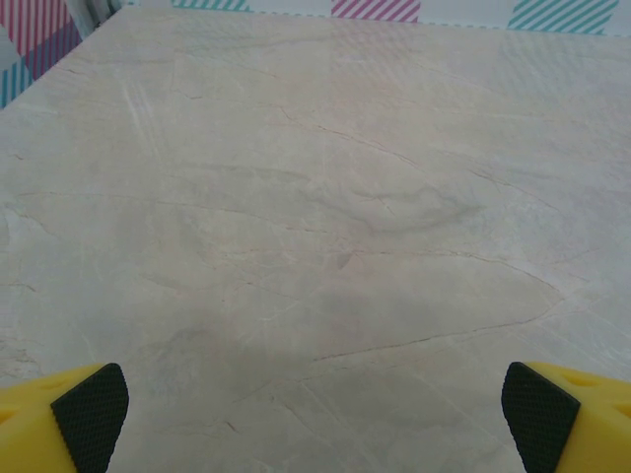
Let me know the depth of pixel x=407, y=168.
Approximately 23.4 cm.
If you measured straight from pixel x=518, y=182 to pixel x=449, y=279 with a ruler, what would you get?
Approximately 8.7 cm.
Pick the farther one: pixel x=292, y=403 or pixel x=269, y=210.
Pixel x=269, y=210.
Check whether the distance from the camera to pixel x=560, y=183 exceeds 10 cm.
Yep.
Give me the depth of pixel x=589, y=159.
Approximately 23.9 cm.
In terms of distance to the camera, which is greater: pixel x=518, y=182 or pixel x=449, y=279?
Pixel x=518, y=182.
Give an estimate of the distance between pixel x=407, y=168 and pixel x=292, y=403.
Approximately 15.1 cm.
